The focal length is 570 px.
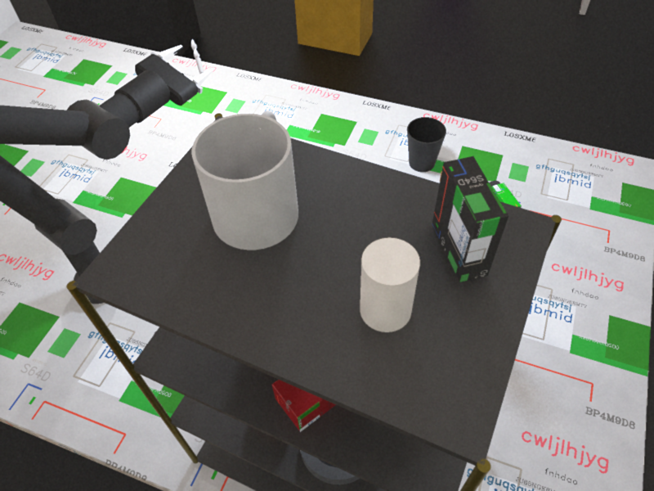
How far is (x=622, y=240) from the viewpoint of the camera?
47.77 inches

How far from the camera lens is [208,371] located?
0.67 metres

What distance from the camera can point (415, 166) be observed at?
134.1 centimetres

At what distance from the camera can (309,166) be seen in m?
0.61

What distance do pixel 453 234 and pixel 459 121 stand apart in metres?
1.02

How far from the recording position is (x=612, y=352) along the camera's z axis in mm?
1060

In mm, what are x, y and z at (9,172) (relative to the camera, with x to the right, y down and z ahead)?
(-480, -111, 861)

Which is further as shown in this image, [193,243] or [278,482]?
[278,482]

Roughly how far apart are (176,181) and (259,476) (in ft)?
1.83

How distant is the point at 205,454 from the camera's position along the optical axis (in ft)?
3.15

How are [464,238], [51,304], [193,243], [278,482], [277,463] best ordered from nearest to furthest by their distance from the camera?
1. [464,238]
2. [193,243]
3. [277,463]
4. [278,482]
5. [51,304]

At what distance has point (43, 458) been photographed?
1.79 meters

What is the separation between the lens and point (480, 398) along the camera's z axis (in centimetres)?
45.3

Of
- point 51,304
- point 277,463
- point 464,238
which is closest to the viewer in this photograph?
point 464,238

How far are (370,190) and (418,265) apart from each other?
168 millimetres

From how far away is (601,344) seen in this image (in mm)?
1069

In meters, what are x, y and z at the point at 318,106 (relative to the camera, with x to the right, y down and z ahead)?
(-0.023, -0.367, 1.506)

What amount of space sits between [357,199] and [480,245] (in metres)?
0.15

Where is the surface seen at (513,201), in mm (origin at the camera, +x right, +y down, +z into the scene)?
(383, -90, 1169)

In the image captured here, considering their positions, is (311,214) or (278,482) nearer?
(311,214)

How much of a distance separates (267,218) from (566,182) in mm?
1015

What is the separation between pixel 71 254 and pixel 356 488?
0.67m
